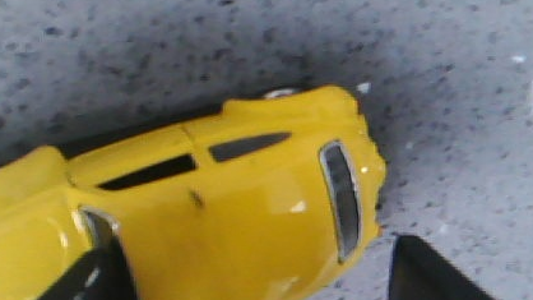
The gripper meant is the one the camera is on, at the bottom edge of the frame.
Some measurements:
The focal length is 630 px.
<question>Estimate depth: the car at x=230, y=213.
1. 11.7 centimeters
2. 21.6 centimeters</question>
<answer>1</answer>
<question>Which way is the car at x=230, y=213 from the fingertips, left or right, and how far?</question>
<answer>0.6 centimeters left</answer>
<question>In the wrist-mounted camera's frame, is an up or a down shift needed to point at the car at x=230, y=213?
1. up
2. down</question>
<answer>1</answer>
